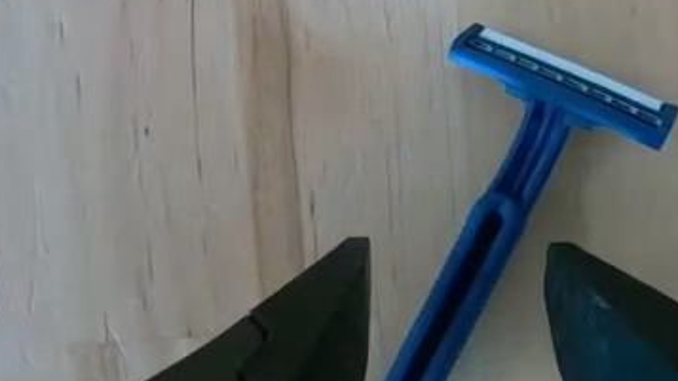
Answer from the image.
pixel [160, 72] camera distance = 12.8 centimeters
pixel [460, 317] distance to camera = 11.6 centimeters
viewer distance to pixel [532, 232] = 12.0 centimeters
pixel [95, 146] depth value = 13.1 centimeters
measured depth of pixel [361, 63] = 12.2 centimeters
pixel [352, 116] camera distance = 12.3 centimeters
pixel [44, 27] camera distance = 13.0 centimeters
